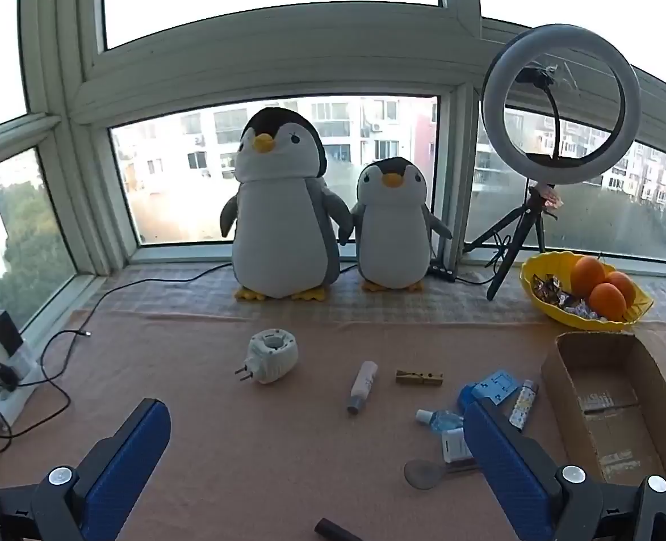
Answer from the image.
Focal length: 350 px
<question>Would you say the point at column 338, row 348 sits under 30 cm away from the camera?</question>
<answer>No.</answer>
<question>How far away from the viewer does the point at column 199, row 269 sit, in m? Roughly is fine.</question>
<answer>Roughly 0.66 m.</answer>
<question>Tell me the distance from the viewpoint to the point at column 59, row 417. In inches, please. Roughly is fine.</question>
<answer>Roughly 13 in.</answer>
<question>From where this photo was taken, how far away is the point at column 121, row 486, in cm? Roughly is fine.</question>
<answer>Roughly 6 cm.</answer>
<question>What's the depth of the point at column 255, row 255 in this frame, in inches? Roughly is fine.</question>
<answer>Roughly 21 in.</answer>
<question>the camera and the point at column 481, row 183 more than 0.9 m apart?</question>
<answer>No.</answer>
